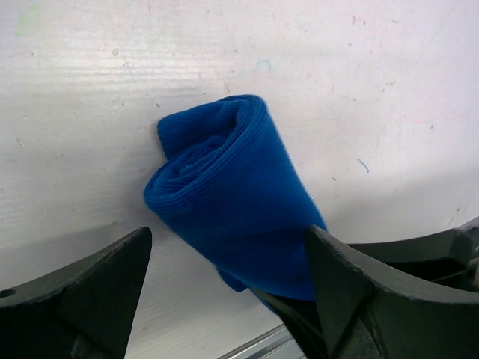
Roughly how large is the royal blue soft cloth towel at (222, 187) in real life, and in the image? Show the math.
Physical span ≈ 12.0 cm
Edge pixels: (184, 111), (275, 294)
Span in the image = √((275 − 184)² + (294 − 111)²) = 204 px
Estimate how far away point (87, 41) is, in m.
0.152
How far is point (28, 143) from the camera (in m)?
0.146
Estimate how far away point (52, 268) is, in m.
0.160
